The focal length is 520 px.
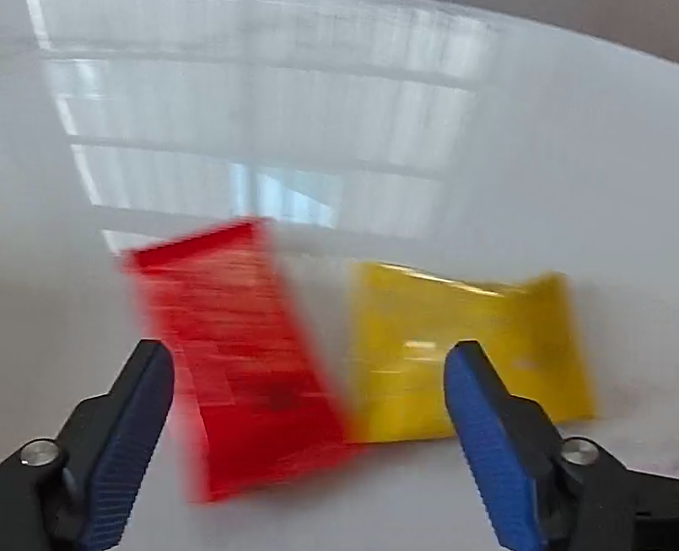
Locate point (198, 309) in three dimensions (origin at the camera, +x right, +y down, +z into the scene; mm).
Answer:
(-53, 14, 193)

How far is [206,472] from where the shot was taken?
162 millimetres

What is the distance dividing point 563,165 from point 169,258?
8.85 inches

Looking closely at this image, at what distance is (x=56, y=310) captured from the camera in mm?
199

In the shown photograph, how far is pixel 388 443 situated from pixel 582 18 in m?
1.07

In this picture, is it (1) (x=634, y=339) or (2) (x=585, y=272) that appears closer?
(1) (x=634, y=339)

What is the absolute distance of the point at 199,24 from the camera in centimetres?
33.1

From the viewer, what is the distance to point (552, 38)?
0.37 m

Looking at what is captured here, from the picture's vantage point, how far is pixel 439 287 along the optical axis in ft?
0.66

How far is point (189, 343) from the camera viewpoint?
0.19 m

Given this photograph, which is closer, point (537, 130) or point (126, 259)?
point (126, 259)

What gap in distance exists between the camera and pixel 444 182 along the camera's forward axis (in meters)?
0.26

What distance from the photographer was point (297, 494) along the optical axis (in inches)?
6.76

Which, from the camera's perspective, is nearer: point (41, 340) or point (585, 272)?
point (41, 340)

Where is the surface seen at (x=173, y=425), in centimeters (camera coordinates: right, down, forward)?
(-6.0, 5.7, 18.0)

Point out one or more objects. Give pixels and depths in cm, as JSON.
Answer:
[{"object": "red packet", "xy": [246, 360], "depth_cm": 18.4}, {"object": "yellow packet", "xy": [423, 348], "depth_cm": 19.0}]

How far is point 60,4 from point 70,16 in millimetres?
31

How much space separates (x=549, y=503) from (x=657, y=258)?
0.23 metres
